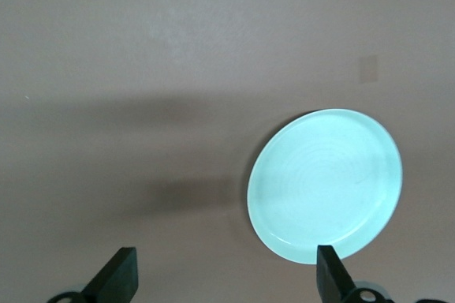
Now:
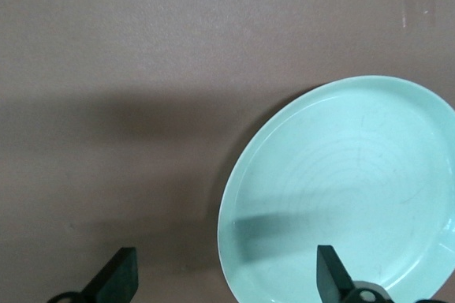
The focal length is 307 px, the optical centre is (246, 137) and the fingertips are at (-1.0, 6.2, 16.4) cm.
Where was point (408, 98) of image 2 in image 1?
[360, 122]
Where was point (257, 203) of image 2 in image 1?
[269, 177]
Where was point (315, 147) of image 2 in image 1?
[305, 146]
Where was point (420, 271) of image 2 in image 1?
[367, 226]
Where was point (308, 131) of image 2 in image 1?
[301, 137]
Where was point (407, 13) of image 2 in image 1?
[360, 73]
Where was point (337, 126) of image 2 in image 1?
[318, 135]
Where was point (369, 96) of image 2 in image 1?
[337, 119]
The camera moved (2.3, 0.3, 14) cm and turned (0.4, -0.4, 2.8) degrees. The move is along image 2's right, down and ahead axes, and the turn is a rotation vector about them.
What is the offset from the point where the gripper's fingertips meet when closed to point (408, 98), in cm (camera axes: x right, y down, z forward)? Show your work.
Same point in image 1: (360, 122)
Lens distortion: small
With the camera's turn undone = (360, 122) rotated by (-0.4, 0.4, -2.8) degrees = (362, 118)
Parallax in x = 362 - 408 = -46 px
Pixels from centre = 362 - 246 = 116 px
Depth = (focal length * move right - pixels from centre * move ahead) / parallax = (307 * 2.3 - 116 * 14) / (-46) = (706.1 - 1624) / (-46) = -917.9 / (-46) = 20.0 cm
Right of the camera = (x - centre x) * depth / focal length = (408 - 246) * 20.0 / 307 = 10.6 cm
Down from the camera = (y - centre y) * depth / focal length = (98 - 137) * 20.0 / 307 = -2.5 cm
From the fingertips = (right, down, depth) - fingertips = (10.6, -2.5, 20.0) - (-1.0, 6.2, 16.4) = (11.6, -8.7, 3.6) cm
Would the fingertips close on that exact spot? no
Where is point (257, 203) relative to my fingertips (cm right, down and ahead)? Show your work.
Same point in image 1: (269, 177)
Lens distortion: small
With the camera's turn undone = (269, 177) rotated by (-0.4, 0.4, -2.8) degrees = (273, 178)
Parallax in y = 178 - 203 = -25 px
Pixels from centre = 178 - 137 = 41 px
Depth = (focal length * move down - pixels from centre * move ahead) / parallax = (307 * 0.3 - 41 * 14) / (-25) = (92.1 - 574) / (-25) = -481.9 / (-25) = 19.3 cm
Right of the camera = (x - centre x) * depth / focal length = (257 - 246) * 19.3 / 307 = 0.7 cm
Down from the camera = (y - centre y) * depth / focal length = (203 - 137) * 19.3 / 307 = 4.1 cm
From the fingertips = (right, down, depth) - fingertips = (0.7, 4.1, 19.3) - (-1.0, 6.2, 16.4) = (1.7, -2.1, 2.9) cm
Would the fingertips close on that exact spot? no
